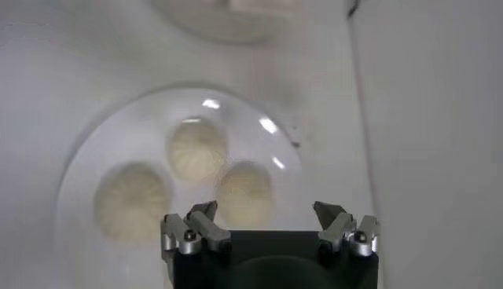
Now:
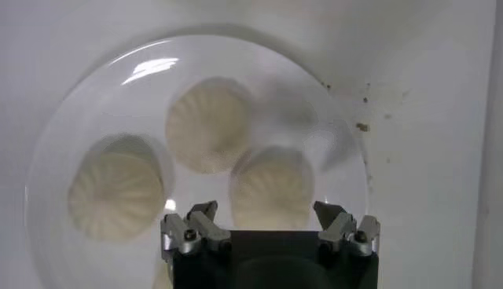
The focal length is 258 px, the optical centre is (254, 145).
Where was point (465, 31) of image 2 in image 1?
[344, 84]
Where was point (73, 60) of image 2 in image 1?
[86, 109]
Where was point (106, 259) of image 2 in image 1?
[119, 267]
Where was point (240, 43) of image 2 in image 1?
[215, 94]
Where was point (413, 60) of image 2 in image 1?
[319, 101]
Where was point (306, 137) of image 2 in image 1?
[263, 154]
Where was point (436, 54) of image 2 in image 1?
[332, 98]
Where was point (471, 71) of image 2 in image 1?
[352, 107]
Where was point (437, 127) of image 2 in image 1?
[341, 142]
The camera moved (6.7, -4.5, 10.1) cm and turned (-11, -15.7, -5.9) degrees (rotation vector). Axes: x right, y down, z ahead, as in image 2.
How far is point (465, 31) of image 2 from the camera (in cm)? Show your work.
Same point in image 1: (344, 84)
Lens distortion: small
With the camera's turn undone = (344, 84) rotated by (11, 15.7, 5.9) degrees = (456, 30)
Shift in x = 456 - 465 = -9 px, too small to triangulate
Depth by eye ≈ 28.8 cm
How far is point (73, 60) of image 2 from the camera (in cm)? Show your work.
Same point in image 1: (86, 109)
Lens distortion: small
With the camera's turn undone = (86, 109) rotated by (11, 15.7, 5.9) degrees = (174, 52)
Shift in x = 174 - 73 = 101 px
Pixels from centre = 174 - 254 = -80 px
Depth = (focal length * move right - pixels from centre * move ahead) / shift = (258 * 6.7 - (-80) * 10.1) / 101 = (1728.6 - (-808)) / 101 = 2536.6 / 101 = 25.1 cm
